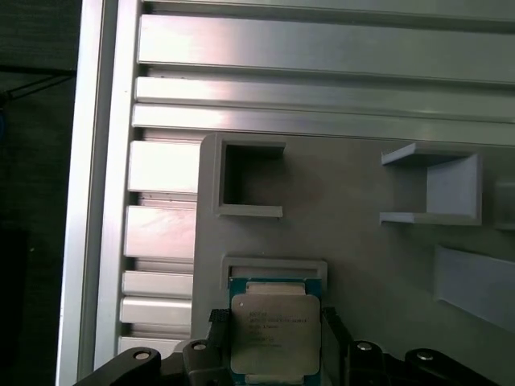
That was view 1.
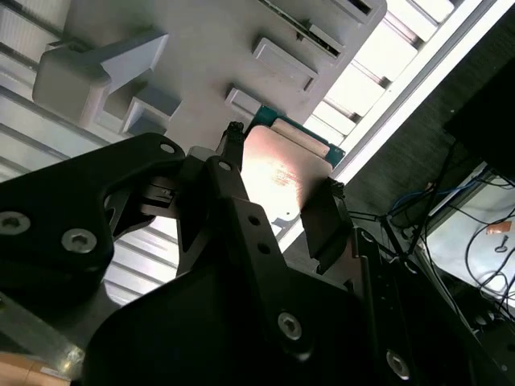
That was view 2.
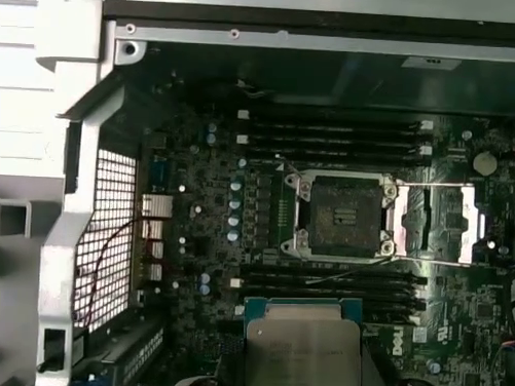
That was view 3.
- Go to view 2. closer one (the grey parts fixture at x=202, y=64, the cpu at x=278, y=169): the cpu
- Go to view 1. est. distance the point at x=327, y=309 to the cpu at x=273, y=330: 2.8 centimetres
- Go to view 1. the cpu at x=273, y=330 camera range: 15.0 centimetres
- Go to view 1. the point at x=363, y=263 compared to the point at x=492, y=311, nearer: the point at x=492, y=311
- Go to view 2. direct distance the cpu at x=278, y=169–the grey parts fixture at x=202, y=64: 17.1 centimetres
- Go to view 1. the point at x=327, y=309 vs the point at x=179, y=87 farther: the point at x=179, y=87
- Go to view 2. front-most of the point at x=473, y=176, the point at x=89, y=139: the point at x=89, y=139
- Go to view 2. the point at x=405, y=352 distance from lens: 7.0 centimetres
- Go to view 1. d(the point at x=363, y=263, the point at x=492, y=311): 6.3 centimetres
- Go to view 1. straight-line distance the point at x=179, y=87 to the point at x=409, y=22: 15.1 centimetres
